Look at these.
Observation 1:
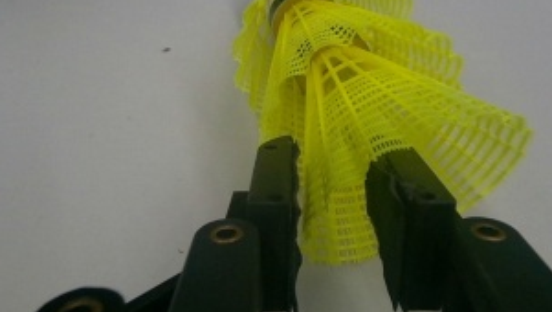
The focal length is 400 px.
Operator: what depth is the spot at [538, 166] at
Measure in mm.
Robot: 151 millimeters
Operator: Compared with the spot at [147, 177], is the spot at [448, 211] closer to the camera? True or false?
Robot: true
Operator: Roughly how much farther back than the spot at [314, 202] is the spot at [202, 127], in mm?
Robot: 52 millimeters
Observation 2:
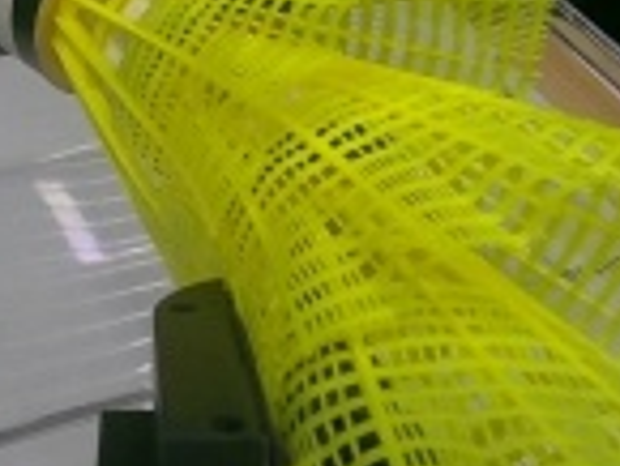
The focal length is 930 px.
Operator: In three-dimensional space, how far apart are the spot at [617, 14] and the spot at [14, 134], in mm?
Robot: 1249 millimeters
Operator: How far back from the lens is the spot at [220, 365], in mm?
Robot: 87 millimeters
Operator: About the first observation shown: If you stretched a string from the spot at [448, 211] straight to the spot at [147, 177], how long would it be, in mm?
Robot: 99 millimeters
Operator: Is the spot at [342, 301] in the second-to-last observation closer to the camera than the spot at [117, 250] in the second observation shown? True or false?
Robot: true
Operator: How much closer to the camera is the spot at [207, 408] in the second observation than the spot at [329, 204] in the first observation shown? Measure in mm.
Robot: 21 millimeters
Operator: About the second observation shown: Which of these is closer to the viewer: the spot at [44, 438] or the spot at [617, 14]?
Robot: the spot at [44, 438]
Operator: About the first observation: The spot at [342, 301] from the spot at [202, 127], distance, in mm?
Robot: 77 millimeters
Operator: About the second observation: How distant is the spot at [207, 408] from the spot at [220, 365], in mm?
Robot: 7 millimeters
